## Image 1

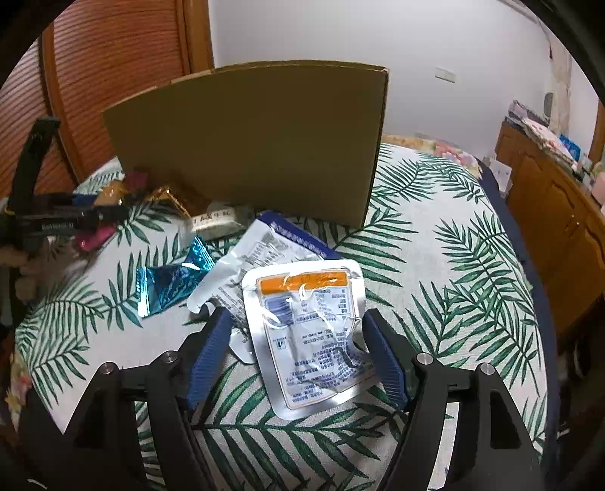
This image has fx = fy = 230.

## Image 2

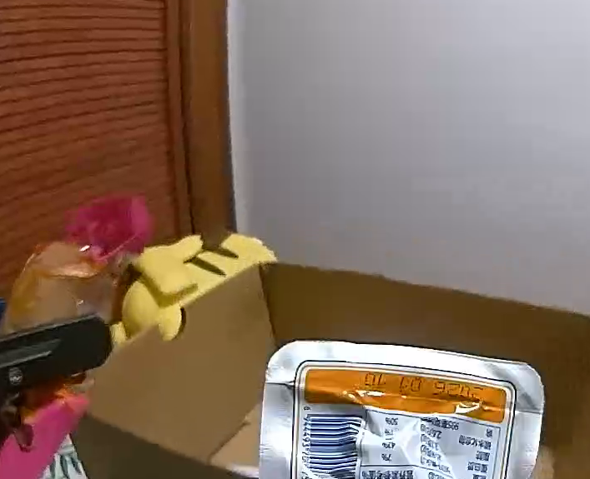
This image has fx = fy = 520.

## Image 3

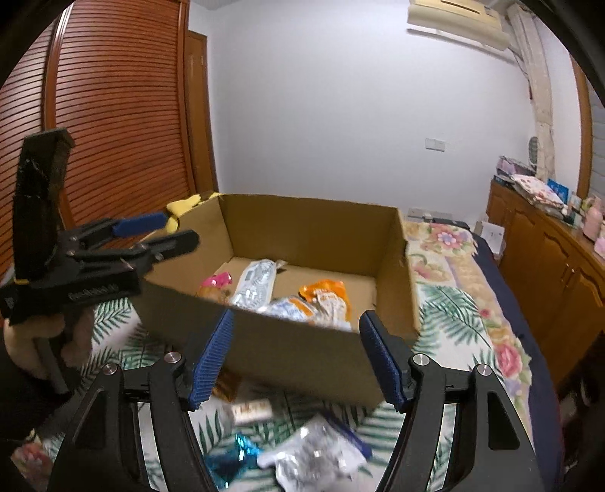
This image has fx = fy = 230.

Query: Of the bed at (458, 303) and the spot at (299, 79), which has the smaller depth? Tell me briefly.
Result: The bed at (458, 303), I think.
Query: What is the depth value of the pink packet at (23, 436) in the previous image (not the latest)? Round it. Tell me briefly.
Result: Looks like 5 inches.
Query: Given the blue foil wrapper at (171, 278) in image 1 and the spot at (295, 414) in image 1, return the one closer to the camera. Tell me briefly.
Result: The spot at (295, 414) in image 1, it seems.
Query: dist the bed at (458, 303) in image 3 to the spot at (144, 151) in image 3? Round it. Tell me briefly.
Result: 45 inches or so.
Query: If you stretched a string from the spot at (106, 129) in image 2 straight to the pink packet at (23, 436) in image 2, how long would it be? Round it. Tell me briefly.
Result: Somewhere around 39 inches.
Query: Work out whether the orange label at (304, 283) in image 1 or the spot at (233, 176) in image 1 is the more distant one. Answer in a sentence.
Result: I'd go with the spot at (233, 176) in image 1.
